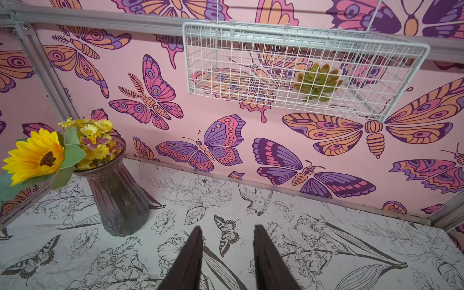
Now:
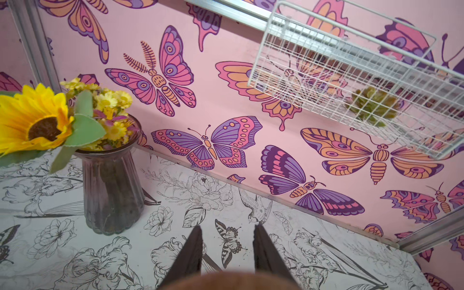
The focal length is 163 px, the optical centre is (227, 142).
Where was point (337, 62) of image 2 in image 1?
[296, 48]
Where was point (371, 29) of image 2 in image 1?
[318, 6]
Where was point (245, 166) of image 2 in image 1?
[241, 162]
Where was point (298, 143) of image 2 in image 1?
[284, 131]
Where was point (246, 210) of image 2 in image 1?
[244, 203]
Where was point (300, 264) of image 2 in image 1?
[301, 249]
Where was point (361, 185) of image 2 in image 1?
[363, 162]
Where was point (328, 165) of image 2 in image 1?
[321, 147]
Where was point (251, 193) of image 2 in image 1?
[251, 187]
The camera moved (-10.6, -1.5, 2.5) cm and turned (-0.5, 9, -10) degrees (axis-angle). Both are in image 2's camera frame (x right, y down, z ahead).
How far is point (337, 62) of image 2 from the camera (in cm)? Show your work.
Same point in image 1: (296, 48)
Lens distortion: small, but non-square pixels can throw off triangulation
Depth: about 32.8 cm
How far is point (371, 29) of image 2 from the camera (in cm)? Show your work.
Same point in image 1: (318, 6)
Lens distortion: small, but non-square pixels can throw off triangulation
Depth: about 29.7 cm
